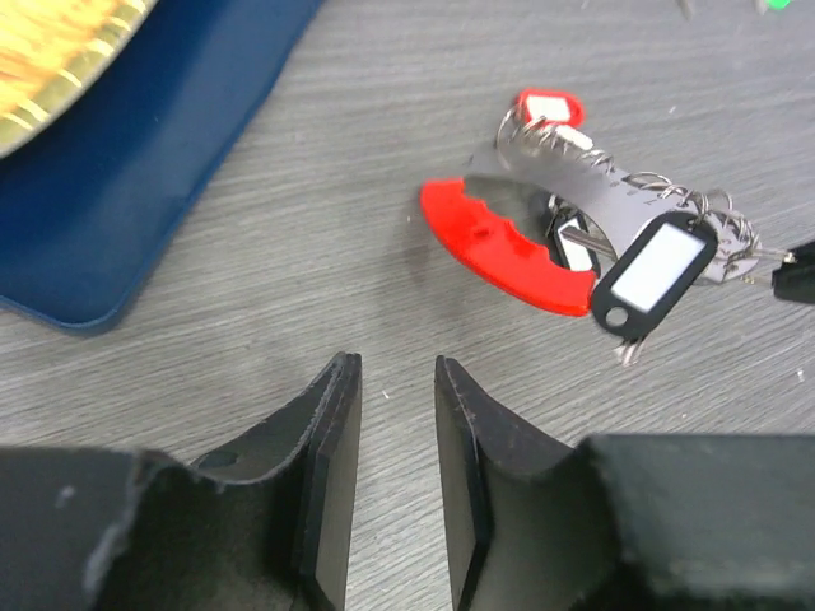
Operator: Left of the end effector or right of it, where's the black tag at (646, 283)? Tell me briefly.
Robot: The black tag at (646, 283)? right.
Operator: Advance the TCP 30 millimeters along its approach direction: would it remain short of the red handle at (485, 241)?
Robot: yes
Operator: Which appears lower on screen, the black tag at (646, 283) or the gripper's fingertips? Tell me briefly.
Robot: In the image, the gripper's fingertips appear lower than the black tag at (646, 283).
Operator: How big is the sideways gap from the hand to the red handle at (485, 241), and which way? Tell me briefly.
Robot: 34 millimeters right.
